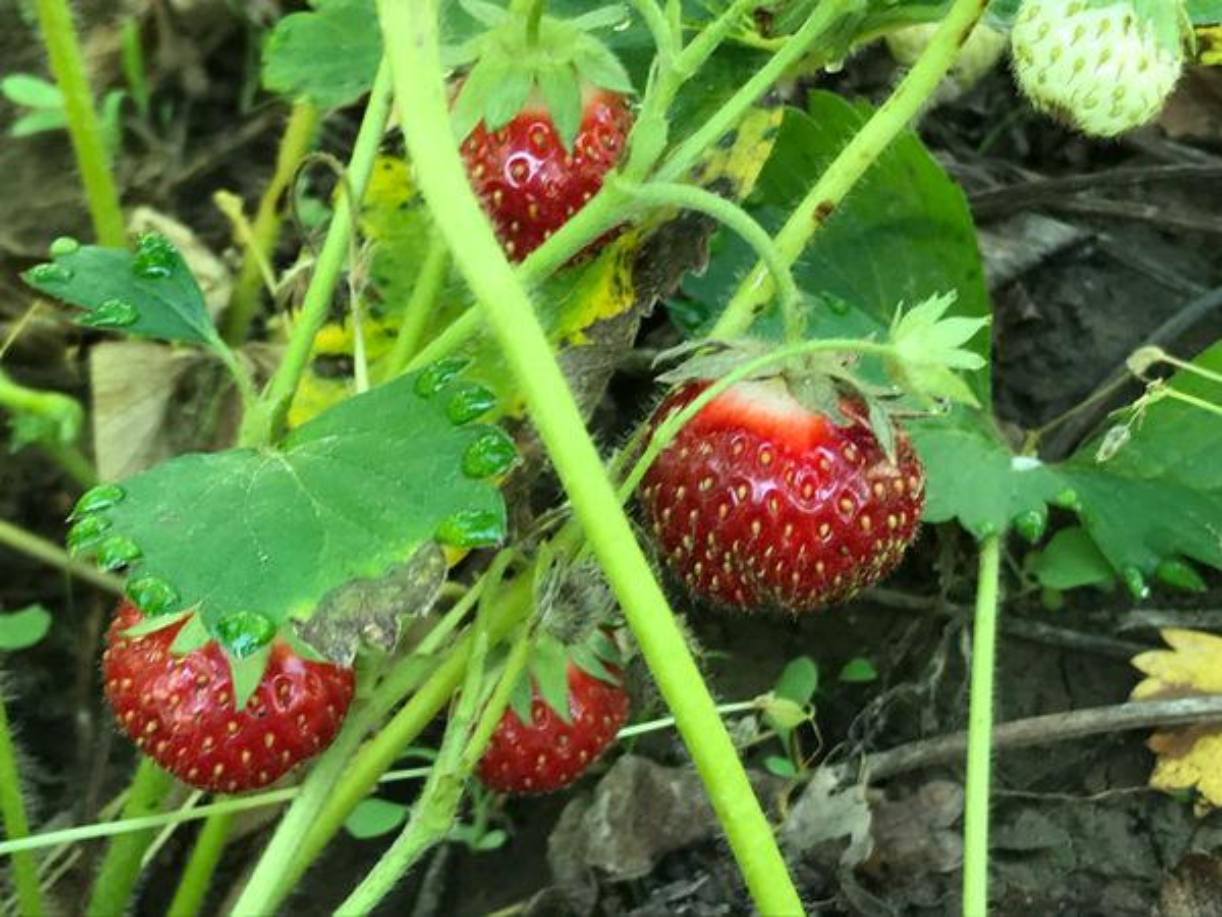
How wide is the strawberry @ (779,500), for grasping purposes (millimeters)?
roughly 30 mm
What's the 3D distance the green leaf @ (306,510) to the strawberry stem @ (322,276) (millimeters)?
roughly 38 mm
